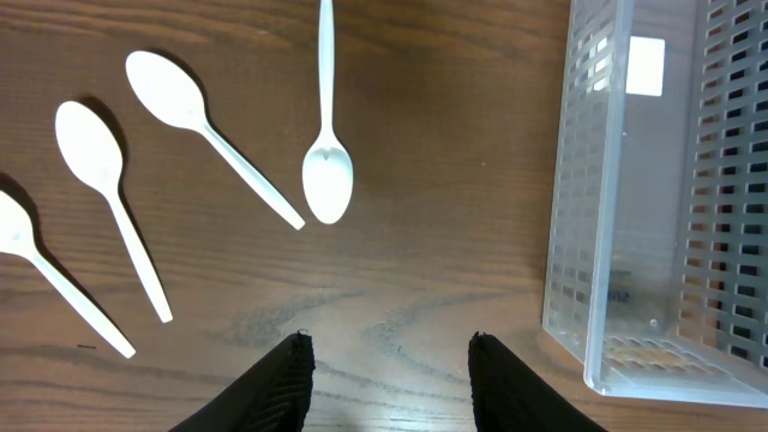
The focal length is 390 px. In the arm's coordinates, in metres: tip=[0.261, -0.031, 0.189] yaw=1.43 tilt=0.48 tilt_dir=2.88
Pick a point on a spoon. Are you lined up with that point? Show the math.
Spoon: at (89, 145)
Spot straight below the gripper: (368, 266)
Gap right in the picture ≈ -0.201 m
Gap up in the picture ≈ 0.087 m
Picture right, in the arm's axes = (cos(yaw), sin(yaw)) = (cos(1.43), sin(1.43)) = (0.140, 0.990)
Picture up, in the arm's axes = (-sin(yaw), cos(yaw)) = (-0.990, 0.140)
Move = gap right · picture right + gap up · picture up = -0.201 · (0.140, 0.990) + 0.087 · (-0.990, 0.140) = (-0.114, -0.187) m
New position = tip + move = (0.261, -0.031) + (-0.114, -0.187) = (0.147, -0.218) m
Distance to move = √((-0.114)² + (-0.187)²) = 0.219 m
Lined up (within 0.02 m)? 0.219 ≥ 0.02, so no
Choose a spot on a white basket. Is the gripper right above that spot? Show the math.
White basket: at (657, 295)
Spot straight below the gripper: (368, 266)
Gap right in the picture ≈ 0.230 m
Gap up in the picture ≈ -0.022 m
Picture right, in the arm's axes = (cos(yaw), sin(yaw)) = (cos(1.43), sin(1.43)) = (0.140, 0.990)
Picture up, in the arm's axes = (-sin(yaw), cos(yaw)) = (-0.990, 0.140)
Move = gap right · picture right + gap up · picture up = 0.230 · (0.140, 0.990) + (-0.022) · (-0.990, 0.140) = (0.054, 0.225) m
New position = tip + move = (0.261, -0.031) + (0.054, 0.225) = (0.315, 0.194) m
Distance to move = √(0.054² + 0.225²) = 0.231 m
Lined up (within 0.02 m)? 0.231 ≥ 0.02, so no
